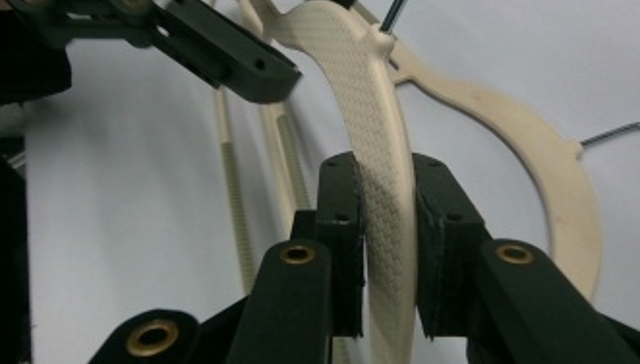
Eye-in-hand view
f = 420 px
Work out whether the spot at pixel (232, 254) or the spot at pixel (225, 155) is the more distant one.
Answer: spot at pixel (225, 155)
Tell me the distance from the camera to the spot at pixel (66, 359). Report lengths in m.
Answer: 0.199
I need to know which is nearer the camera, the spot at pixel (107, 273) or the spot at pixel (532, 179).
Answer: spot at pixel (532, 179)
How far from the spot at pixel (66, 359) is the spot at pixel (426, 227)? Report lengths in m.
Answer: 0.193
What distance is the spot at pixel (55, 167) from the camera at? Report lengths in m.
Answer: 0.268
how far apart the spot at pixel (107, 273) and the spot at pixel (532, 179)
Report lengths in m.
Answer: 0.206
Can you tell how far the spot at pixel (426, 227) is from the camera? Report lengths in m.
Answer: 0.078
